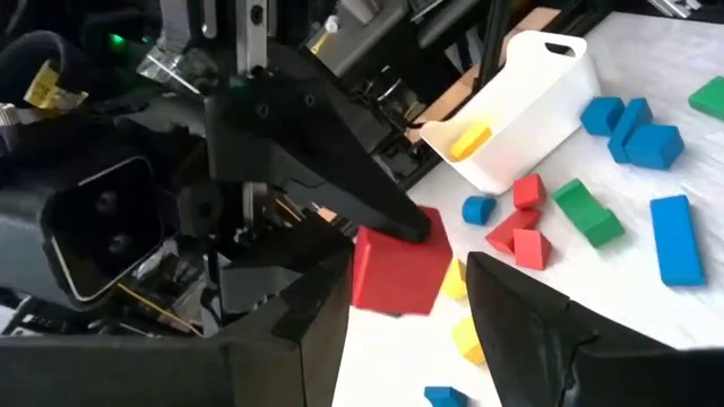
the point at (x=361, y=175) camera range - 135 mm
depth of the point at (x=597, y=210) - 334 mm
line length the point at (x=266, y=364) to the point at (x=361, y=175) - 94 mm
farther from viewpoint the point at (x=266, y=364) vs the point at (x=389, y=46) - the point at (x=389, y=46)
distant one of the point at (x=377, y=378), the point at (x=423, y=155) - the point at (x=423, y=155)
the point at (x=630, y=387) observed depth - 46 mm
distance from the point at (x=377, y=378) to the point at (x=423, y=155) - 343 mm
